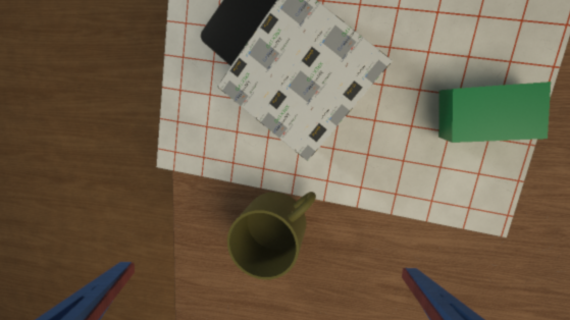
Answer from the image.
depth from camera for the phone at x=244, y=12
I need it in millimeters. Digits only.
409

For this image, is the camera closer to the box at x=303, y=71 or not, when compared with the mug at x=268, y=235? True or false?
True

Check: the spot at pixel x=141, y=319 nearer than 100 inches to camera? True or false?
True

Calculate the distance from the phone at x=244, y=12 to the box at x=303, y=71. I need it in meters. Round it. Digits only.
0.14

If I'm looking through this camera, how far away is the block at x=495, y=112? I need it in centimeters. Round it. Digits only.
34

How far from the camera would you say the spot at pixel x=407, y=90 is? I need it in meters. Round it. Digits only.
0.40

